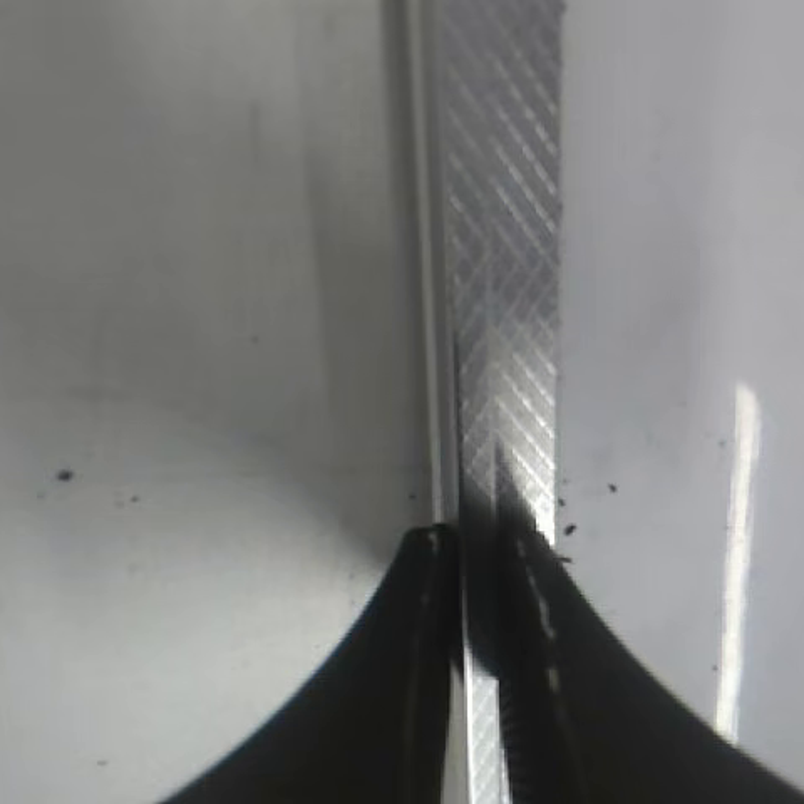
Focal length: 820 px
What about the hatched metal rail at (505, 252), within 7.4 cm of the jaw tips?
Yes.
